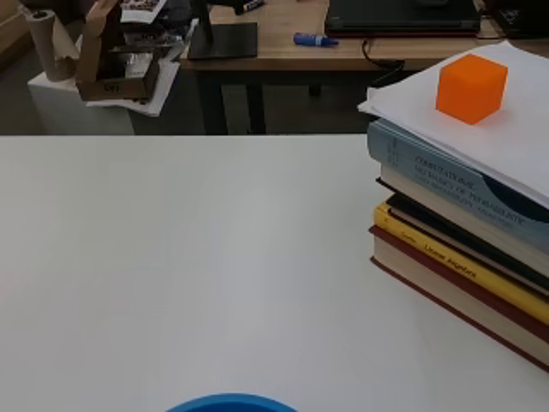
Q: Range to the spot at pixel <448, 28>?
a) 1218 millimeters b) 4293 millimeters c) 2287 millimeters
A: a)
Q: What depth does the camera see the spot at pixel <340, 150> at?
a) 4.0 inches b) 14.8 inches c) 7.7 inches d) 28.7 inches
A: d)
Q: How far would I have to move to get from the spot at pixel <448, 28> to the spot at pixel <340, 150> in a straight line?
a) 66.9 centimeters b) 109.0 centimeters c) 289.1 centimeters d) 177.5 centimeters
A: a)
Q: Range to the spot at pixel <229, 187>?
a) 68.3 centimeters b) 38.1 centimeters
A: a)
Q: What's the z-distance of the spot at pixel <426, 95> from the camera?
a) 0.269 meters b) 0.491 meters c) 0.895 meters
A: b)
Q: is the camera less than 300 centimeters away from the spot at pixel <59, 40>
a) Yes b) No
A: a)
